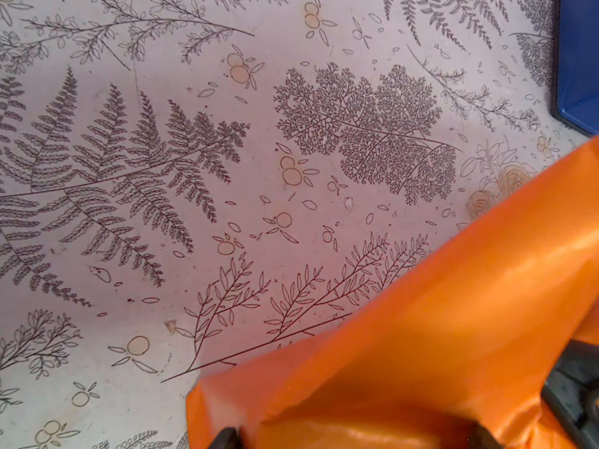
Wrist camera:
Farther one, the surface at (505, 18) or the surface at (78, 396)? Reply in plain English. The surface at (505, 18) is deeper.
What distance separates the surface at (89, 242) from the camera? Reply in plain English. Depth: 18.8 cm.
What is the depth value of the surface at (119, 168)? Reply in plain English. 19.6 cm from the camera.
How far does the surface at (195, 50) lie from the point of view of this shot? Reply in plain English. I'd estimate 21.6 cm.
Depth of the surface at (80, 22) from the viewer? Reply in plain English. It's roughly 20.1 cm from the lens.
